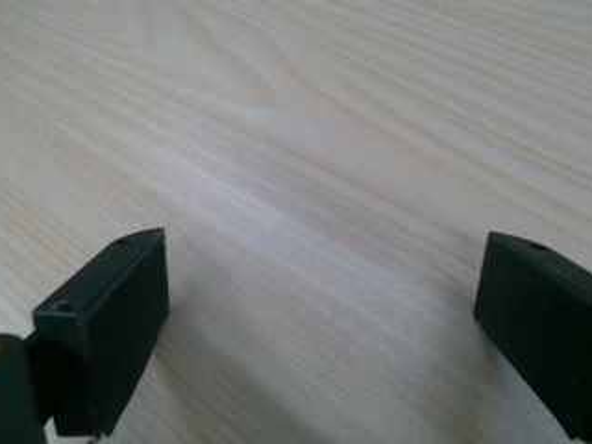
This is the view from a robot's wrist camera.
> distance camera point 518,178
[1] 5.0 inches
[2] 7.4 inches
1
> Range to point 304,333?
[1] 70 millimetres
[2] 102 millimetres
2
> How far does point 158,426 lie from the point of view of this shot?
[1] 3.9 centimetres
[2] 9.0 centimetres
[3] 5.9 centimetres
2
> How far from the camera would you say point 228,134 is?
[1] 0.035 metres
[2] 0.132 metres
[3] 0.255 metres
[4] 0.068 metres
2
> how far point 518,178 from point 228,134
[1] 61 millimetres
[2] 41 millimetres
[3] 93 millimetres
3
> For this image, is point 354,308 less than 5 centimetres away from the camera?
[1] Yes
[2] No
2
